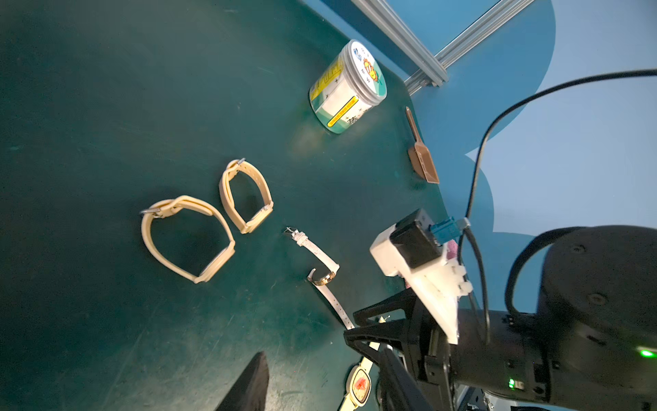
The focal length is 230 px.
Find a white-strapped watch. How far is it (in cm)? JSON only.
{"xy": [238, 166], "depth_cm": 22.0}
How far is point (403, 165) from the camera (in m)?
0.517
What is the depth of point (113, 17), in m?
0.199
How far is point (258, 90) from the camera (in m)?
0.286
